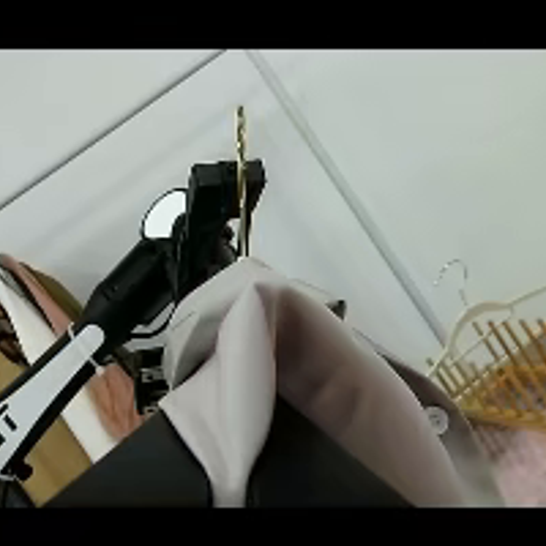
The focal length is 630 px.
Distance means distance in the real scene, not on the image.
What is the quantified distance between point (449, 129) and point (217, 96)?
49.6 centimetres

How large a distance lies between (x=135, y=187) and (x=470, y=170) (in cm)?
71.0

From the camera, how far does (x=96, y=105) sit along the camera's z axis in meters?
1.31

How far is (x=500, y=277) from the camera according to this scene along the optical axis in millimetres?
1368

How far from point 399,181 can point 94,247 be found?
68.0 centimetres

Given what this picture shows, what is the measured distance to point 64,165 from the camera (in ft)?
4.31

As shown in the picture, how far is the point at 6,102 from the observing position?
4.155 feet

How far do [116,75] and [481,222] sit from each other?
0.83 meters

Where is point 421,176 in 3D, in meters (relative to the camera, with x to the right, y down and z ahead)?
(0.317, -0.207, 1.391)

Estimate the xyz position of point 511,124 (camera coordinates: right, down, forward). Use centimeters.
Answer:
(47.8, -29.8, 133.1)

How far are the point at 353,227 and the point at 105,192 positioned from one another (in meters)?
0.56

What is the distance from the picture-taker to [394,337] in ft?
4.74

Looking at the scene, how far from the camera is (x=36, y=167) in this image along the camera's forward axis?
50.89 inches

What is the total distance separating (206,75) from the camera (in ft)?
4.54

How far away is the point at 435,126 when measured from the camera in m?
1.36

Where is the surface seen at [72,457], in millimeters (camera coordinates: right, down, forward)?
(-384, 353, 1159)

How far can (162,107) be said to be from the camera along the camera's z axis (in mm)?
1365
